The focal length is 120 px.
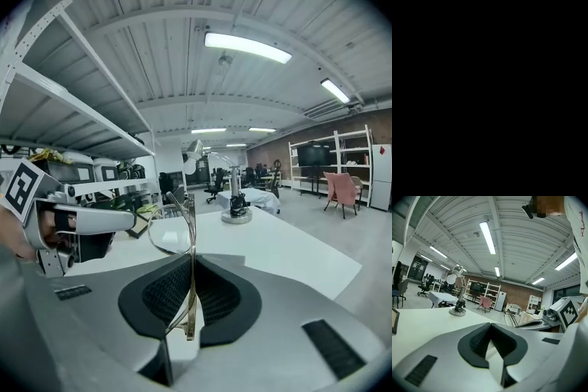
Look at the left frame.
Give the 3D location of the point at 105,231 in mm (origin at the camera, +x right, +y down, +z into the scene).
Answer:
(-107, 42, 113)

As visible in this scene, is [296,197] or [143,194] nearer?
[143,194]

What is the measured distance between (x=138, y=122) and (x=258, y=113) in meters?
3.715

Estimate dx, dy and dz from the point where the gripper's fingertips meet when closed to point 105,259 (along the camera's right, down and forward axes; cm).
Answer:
(-30.6, 16.7, 20.3)

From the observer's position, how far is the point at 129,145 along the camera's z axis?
108.5cm

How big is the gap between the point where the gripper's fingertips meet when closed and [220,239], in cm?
31.2

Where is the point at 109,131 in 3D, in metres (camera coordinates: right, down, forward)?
(-0.670, -0.503, 0.705)

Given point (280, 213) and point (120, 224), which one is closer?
point (120, 224)

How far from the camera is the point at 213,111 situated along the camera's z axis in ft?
9.771

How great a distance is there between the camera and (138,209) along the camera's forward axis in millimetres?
1326

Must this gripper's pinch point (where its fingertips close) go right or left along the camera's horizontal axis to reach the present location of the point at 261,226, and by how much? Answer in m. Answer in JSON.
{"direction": "right", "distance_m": 0.268}

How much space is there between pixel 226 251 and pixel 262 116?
4653 millimetres

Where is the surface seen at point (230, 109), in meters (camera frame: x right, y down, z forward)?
(1.028, -2.541, 2.866)

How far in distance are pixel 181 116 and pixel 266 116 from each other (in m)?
2.934

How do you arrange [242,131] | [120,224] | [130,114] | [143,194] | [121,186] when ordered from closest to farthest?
[120,224]
[121,186]
[130,114]
[143,194]
[242,131]

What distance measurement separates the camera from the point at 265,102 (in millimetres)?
2313

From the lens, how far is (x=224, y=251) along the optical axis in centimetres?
32.1

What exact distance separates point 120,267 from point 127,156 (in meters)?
1.671

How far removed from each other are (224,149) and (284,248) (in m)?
5.192

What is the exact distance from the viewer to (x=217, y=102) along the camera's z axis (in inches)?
90.08

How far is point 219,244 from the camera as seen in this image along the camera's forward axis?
0.360 metres

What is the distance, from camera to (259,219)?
0.476 metres

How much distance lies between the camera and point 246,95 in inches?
86.15

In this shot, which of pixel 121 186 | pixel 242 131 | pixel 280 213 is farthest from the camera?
pixel 242 131

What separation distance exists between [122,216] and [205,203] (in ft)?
12.276

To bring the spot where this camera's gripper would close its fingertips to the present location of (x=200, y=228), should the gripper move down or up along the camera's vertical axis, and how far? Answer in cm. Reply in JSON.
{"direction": "down", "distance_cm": 9.0}
